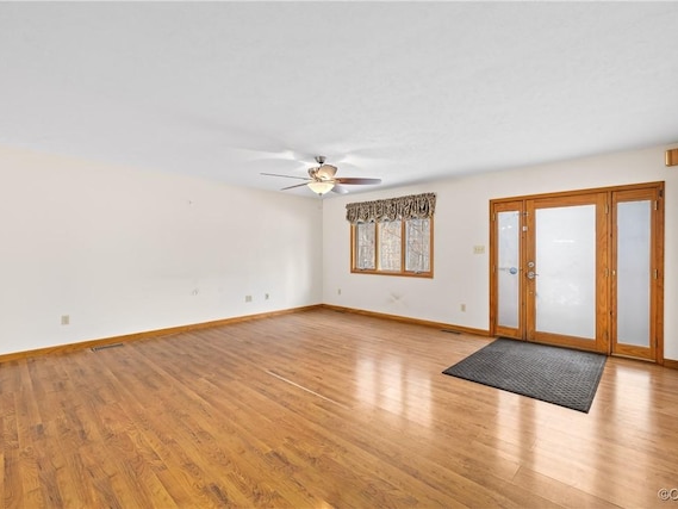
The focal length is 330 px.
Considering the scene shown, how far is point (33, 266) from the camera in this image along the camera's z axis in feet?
13.8

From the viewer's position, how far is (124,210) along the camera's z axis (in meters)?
4.88

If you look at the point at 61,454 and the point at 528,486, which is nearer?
the point at 528,486

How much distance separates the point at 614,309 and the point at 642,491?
2907 millimetres

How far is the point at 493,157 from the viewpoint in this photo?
162 inches

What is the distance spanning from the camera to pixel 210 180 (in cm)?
570

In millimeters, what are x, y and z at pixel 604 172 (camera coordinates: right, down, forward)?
(3299, -1019, 3946)

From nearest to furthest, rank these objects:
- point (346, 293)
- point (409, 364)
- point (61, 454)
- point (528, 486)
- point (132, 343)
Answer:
point (528, 486)
point (61, 454)
point (409, 364)
point (132, 343)
point (346, 293)

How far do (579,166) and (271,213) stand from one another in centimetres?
510

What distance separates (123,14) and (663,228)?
5.19 meters

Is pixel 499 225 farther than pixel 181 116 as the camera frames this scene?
Yes

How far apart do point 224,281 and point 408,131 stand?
13.8 feet

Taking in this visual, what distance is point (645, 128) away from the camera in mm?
3064

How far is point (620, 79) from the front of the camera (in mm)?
2219

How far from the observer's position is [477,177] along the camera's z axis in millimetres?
5082

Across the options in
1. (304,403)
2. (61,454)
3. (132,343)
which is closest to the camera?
(61,454)

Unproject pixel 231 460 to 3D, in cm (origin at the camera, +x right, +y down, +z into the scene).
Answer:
(-66, 128, 207)

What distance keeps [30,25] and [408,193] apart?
16.6ft

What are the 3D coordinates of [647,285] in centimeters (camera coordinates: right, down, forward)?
(362, 36, 371)

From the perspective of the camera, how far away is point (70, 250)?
4451 mm

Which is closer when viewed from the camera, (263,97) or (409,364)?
(263,97)

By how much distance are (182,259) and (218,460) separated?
4023 millimetres

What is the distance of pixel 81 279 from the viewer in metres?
4.53
